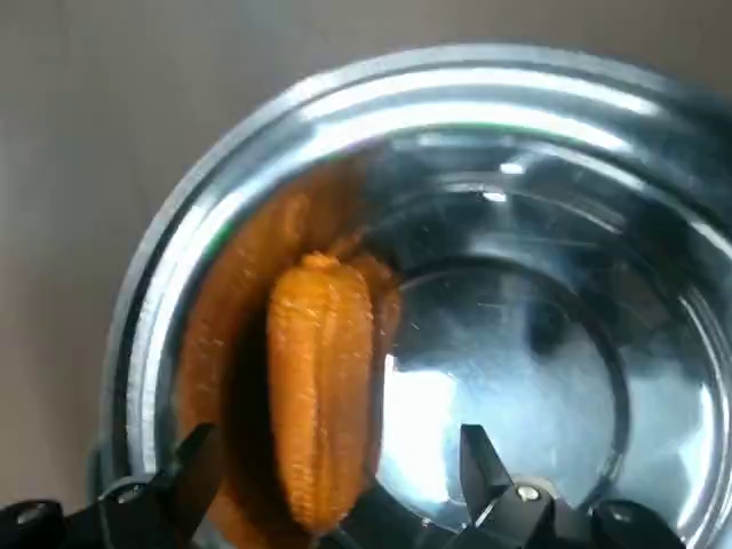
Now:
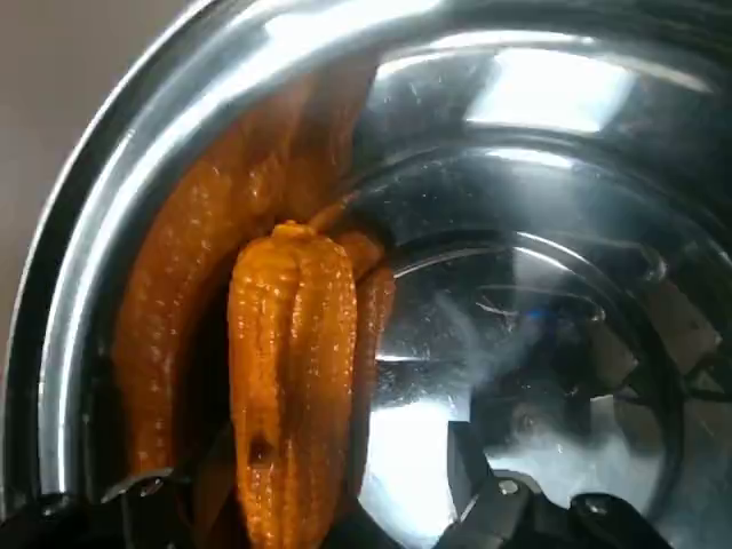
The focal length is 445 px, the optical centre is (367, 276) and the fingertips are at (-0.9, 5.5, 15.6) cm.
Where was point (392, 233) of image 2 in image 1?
[399, 258]
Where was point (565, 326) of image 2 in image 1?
[537, 328]
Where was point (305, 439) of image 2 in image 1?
[335, 429]
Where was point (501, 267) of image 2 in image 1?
[485, 282]
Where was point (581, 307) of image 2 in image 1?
[548, 311]
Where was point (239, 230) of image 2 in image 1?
[275, 260]
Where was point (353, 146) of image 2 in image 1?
[365, 194]
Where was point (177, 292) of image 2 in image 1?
[226, 312]
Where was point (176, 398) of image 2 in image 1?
[222, 396]
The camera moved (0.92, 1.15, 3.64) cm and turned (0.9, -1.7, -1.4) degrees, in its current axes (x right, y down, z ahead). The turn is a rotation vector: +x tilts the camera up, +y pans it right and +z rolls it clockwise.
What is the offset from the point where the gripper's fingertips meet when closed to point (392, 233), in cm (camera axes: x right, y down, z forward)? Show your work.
In image 1: (399, 258)
Lens distortion: small
Without the rotation = (399, 258) rotated by (-0.9, 1.7, 1.4) degrees = (413, 266)
Shift in y = 266 − 233 = 33 px
Pixels from centre = 266 − 276 = -10 px
Depth = (focal length × move down − pixels from centre × move ahead) ÷ shift = (445 × 1.15 − (-10) × 3.64) ÷ 33 = (511.75 − (-36.4)) ÷ 33 = 548.15 ÷ 33 = 16.6 cm
Right of the camera = (x − centre x) × depth ÷ focal length = (392 − 367) × 16.6 ÷ 445 = 0.9 cm
Down from the camera = (y − centre y) × depth ÷ focal length = (233 − 276) × 16.6 ÷ 445 = -1.6 cm
From the fingertips = (right, down, depth) − fingertips = (0.9, -1.6, 16.6) − (-0.9, 5.5, 15.6) = (1.8, -7.1, 1.0) cm
Between the fingers? no
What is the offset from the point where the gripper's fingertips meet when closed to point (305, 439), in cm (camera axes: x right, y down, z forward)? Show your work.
In image 1: (335, 429)
Lens distortion: small
Without the rotation = (335, 429) rotated by (-0.9, 1.7, 1.4) degrees = (344, 436)
Shift in x = 344 − 305 = 39 px
Pixels from centre = 344 − 367 = -23 px
Depth = (focal length × move right − pixels from centre × move ahead) ÷ shift = (445 × 0.92 − (-23) × 3.64) ÷ 39 = (409.4 − (-83.72)) ÷ 39 = 493.12 ÷ 39 = 12.6 cm
Right of the camera = (x − centre x) × depth ÷ focal length = (305 − 367) × 12.6 ÷ 445 = -1.8 cm
Down from the camera = (y − centre y) × depth ÷ focal length = (439 − 276) × 12.6 ÷ 445 = 4.6 cm
From the fingertips = (right, down, depth) − fingertips = (-1.8, 4.6, 12.6) − (-0.9, 5.5, 15.6) = (-0.9, -0.9, -3.0) cm
Between the fingers? maybe
